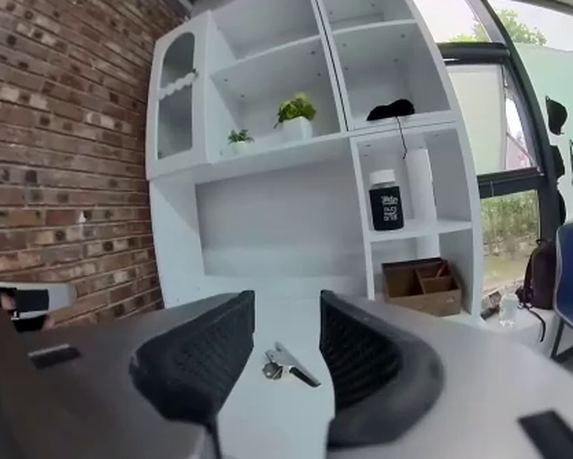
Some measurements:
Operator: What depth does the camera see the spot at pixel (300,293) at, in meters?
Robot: Close to 0.774 m.
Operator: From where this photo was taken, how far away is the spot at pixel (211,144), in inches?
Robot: The depth is 22.4 in.
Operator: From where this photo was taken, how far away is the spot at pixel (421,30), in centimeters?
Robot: I'd estimate 33.7 cm.
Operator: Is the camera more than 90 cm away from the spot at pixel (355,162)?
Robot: no
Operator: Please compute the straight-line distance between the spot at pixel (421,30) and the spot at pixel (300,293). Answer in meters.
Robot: ~0.931 m
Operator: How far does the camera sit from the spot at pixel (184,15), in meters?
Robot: The spot at pixel (184,15) sits about 0.810 m away.
